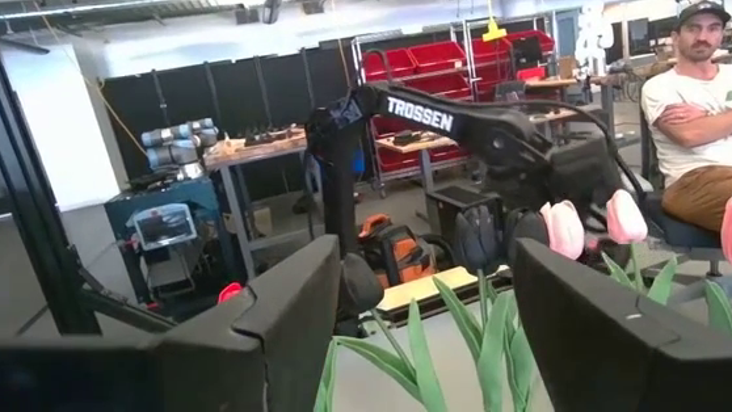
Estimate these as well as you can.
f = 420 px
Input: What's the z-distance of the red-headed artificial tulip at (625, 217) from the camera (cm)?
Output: Looks like 36.8 cm.
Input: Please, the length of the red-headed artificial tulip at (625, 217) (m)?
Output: around 0.049 m
